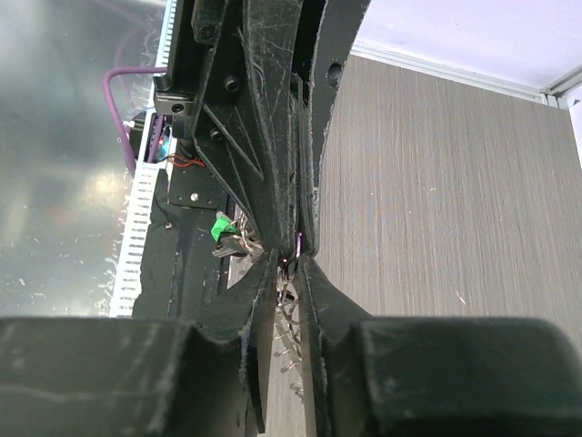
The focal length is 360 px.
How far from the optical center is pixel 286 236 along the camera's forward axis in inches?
5.85

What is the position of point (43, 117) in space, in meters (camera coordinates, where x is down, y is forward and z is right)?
(-0.134, 0.472, -0.334)

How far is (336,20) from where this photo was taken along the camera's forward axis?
0.443 feet

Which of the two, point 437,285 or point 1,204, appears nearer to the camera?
point 1,204

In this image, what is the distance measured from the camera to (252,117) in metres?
0.155

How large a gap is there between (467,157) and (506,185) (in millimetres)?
91

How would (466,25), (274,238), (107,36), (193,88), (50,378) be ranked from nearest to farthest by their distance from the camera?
(50,378), (274,238), (193,88), (107,36), (466,25)

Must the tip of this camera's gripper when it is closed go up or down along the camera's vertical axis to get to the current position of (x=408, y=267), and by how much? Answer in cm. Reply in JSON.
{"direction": "down", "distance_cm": 5.9}

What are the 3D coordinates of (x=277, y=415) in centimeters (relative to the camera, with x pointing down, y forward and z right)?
(25.1, 45.1, -1.9)

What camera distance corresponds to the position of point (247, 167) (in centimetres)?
16.3

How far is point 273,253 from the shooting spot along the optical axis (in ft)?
0.465

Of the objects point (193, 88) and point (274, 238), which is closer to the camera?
point (274, 238)

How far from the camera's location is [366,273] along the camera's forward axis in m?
0.537

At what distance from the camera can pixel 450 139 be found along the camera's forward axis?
0.657 metres

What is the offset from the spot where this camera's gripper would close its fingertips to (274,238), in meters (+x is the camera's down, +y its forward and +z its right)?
(-0.009, 0.003, -0.005)

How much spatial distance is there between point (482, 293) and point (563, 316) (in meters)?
0.169

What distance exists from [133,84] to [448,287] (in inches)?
22.71

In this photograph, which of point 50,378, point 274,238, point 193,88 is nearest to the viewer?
point 50,378

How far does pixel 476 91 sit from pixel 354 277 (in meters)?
0.479

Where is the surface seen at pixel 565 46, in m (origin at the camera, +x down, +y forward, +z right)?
(-0.341, 0.704, 0.544)

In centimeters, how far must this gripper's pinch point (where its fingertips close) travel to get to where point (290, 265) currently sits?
0.4

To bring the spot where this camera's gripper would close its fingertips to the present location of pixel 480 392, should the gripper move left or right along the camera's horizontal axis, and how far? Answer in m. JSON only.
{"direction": "right", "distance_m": 0.019}

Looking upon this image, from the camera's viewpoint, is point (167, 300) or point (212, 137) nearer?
point (212, 137)

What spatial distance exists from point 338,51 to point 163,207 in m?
0.392

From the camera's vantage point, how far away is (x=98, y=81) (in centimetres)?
50.8

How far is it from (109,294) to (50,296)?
6.4cm

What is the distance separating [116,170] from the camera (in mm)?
480
